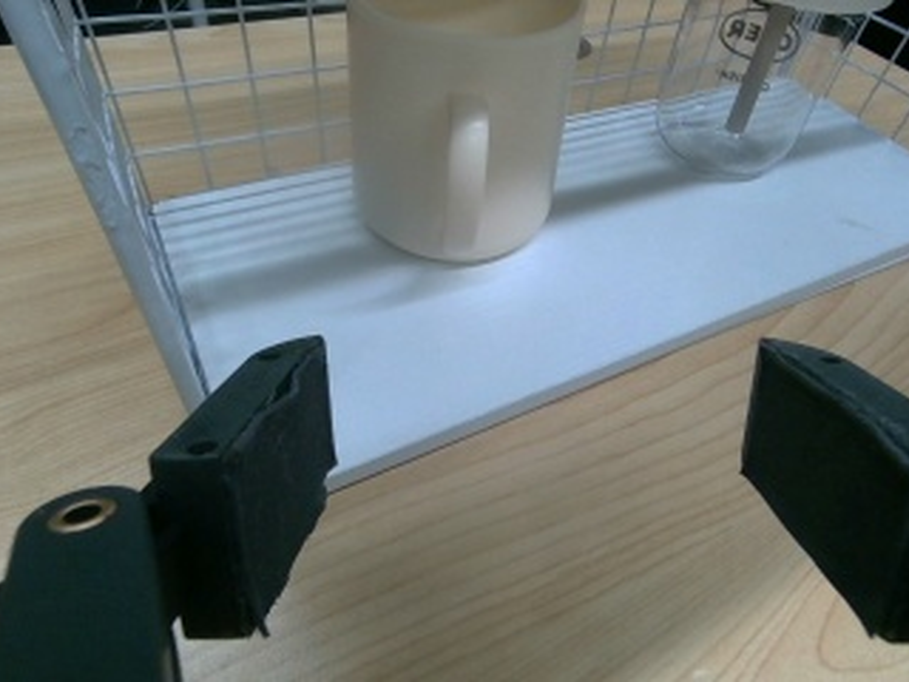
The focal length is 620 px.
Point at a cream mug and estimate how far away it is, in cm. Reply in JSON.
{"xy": [461, 63], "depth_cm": 18.7}
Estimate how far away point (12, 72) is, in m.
0.339
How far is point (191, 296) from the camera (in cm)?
22.6
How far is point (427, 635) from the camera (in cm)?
17.3
